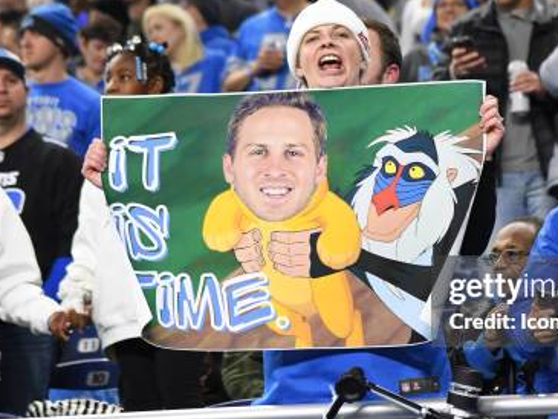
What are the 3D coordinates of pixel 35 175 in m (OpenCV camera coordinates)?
(-1.09, -0.15, 16.27)

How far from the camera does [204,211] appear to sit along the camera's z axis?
10.8m

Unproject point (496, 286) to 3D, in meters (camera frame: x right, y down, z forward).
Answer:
(0.59, 0.21, 9.80)

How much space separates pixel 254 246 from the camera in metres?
10.6

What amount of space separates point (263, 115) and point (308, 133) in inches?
6.6

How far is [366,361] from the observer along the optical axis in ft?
33.9

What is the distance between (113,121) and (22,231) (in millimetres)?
3577

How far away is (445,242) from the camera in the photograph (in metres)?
10.4

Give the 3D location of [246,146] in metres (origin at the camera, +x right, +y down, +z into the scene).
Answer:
(-0.09, -0.19, 10.70)

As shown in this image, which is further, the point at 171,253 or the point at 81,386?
the point at 81,386

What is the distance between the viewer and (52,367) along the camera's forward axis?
51.1 feet

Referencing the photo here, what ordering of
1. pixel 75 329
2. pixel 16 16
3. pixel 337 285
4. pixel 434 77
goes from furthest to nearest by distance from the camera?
pixel 16 16
pixel 434 77
pixel 75 329
pixel 337 285

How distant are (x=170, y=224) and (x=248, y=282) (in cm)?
35

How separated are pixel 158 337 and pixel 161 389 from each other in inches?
110

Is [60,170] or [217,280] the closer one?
[217,280]

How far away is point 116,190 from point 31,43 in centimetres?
828

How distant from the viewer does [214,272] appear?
10662 millimetres

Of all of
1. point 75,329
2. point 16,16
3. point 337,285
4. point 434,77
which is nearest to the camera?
point 337,285

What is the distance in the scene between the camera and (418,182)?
1043cm

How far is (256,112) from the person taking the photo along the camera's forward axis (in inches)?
421

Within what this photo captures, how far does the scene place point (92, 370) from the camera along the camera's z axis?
1540 centimetres

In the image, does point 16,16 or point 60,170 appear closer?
point 60,170

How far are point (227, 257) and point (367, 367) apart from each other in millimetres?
605
